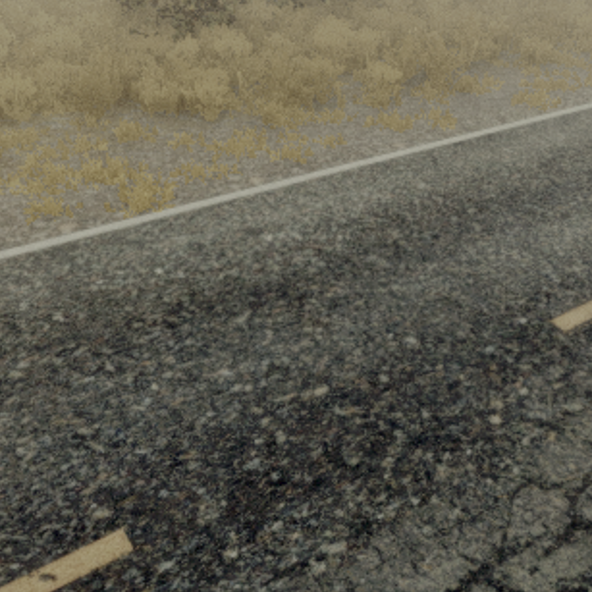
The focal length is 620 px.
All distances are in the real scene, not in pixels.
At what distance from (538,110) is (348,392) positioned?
25.2 ft

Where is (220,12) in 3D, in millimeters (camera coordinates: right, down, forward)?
(-1334, -5004, 12040)

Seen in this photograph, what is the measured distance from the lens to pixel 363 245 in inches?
256

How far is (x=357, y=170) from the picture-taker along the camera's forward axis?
805 centimetres

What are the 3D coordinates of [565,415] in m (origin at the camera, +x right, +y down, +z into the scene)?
(2.11, 0.95, 4.67)

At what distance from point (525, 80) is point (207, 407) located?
30.9 feet

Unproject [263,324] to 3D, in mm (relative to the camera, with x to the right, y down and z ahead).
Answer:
(-278, 282, 5370)

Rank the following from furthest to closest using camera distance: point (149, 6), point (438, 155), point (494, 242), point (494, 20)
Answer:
1. point (494, 20)
2. point (149, 6)
3. point (438, 155)
4. point (494, 242)

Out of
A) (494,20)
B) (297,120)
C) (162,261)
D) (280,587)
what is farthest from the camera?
(494,20)

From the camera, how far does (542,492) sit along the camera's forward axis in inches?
160

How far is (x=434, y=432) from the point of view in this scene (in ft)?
14.6

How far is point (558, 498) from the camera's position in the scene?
4.04m

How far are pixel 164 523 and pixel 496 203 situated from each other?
546 centimetres

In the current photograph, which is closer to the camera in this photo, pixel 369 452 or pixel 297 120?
pixel 369 452

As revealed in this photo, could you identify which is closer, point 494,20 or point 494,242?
point 494,242

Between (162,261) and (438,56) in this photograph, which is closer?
(162,261)

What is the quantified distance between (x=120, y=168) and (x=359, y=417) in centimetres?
488

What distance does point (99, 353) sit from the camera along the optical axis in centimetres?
500

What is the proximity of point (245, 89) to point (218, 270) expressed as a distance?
5082mm

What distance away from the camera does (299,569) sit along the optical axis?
353 cm

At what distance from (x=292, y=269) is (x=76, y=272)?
2033mm

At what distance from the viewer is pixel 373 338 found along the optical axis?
5.29 metres

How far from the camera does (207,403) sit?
4586 millimetres
